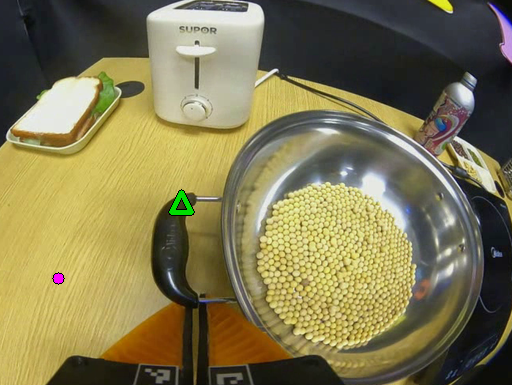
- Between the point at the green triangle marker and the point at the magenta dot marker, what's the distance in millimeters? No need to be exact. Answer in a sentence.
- As the crow flies, the point at the green triangle marker to the point at the magenta dot marker is 141 millimetres.
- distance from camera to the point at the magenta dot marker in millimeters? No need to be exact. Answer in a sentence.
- The camera sees the point at the magenta dot marker at a depth of 151 millimetres.
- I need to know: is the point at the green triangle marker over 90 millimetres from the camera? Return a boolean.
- True
